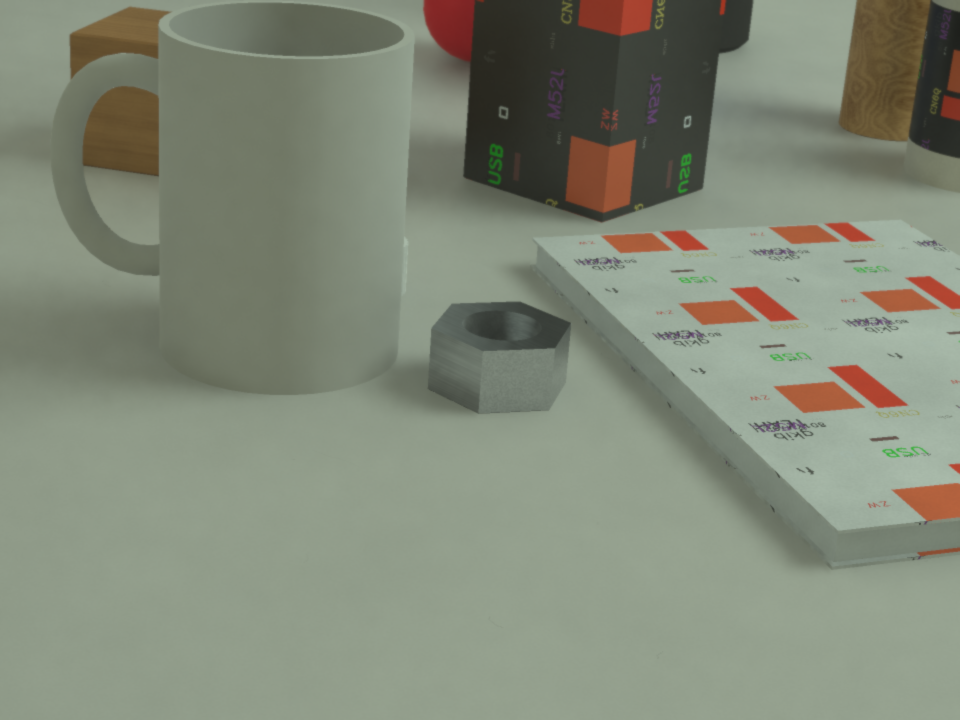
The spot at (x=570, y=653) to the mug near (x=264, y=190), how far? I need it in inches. 6.8
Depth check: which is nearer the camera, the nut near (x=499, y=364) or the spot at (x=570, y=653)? spot at (x=570, y=653)
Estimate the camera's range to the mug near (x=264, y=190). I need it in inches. 20.3
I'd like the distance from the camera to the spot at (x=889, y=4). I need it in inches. 32.7
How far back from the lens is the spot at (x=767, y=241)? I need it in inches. 26.3
